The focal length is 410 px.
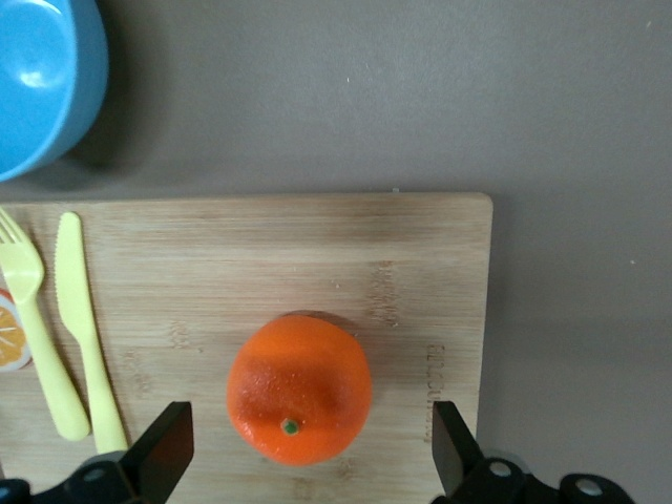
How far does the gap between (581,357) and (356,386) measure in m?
0.141

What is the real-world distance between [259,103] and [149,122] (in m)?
0.064

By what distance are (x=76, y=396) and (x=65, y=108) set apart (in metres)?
0.185

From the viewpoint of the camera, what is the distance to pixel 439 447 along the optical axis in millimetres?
139

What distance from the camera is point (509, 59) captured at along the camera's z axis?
20.1 centimetres

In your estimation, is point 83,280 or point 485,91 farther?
point 83,280

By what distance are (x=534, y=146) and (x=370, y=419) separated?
0.181m

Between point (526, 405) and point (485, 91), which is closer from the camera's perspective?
point (485, 91)

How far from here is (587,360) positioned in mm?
238

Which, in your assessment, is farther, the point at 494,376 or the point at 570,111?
the point at 494,376

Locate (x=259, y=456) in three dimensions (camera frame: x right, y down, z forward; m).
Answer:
(-0.052, 0.130, 0.264)

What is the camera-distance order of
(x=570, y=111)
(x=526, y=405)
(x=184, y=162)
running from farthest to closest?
(x=526, y=405)
(x=184, y=162)
(x=570, y=111)

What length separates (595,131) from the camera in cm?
20.6

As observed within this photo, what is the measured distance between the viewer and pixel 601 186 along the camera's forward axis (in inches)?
8.36

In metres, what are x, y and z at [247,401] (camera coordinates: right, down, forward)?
(-0.044, 0.069, 0.193)

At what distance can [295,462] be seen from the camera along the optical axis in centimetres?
19.8

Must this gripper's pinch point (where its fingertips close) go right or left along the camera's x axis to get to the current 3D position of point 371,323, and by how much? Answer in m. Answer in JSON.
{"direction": "right", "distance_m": 0.028}

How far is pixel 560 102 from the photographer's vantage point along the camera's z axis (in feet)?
0.668

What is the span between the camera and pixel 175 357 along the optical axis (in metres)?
0.249

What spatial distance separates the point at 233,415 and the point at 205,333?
61 millimetres

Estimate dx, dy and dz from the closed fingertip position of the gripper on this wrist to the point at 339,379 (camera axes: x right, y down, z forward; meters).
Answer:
(0.010, -0.004, 0.027)

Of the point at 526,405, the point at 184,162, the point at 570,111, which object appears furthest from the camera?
the point at 526,405

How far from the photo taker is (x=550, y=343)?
0.238 m

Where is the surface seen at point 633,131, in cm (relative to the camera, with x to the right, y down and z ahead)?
(14.9, -6.3, 20.4)

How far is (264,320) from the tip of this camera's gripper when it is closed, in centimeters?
8.3

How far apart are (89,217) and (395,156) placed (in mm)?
175

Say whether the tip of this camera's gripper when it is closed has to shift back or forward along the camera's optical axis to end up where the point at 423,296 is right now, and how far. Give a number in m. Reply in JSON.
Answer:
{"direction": "forward", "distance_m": 0.058}
